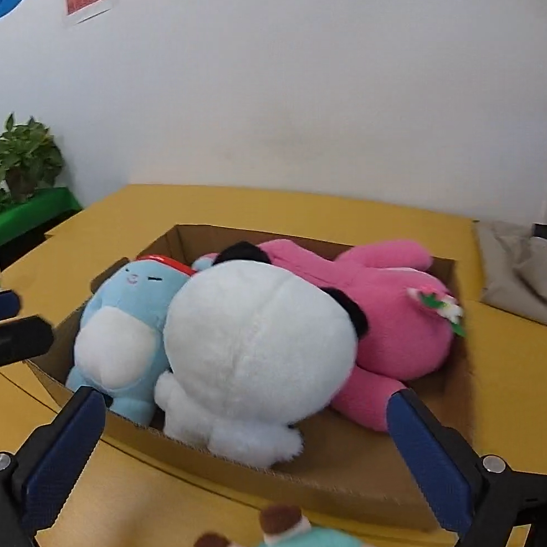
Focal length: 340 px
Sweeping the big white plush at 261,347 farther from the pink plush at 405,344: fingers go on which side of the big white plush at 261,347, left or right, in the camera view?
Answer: right
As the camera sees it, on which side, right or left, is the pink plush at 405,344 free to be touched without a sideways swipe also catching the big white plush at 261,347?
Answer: right
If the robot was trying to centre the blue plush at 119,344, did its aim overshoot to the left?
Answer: no
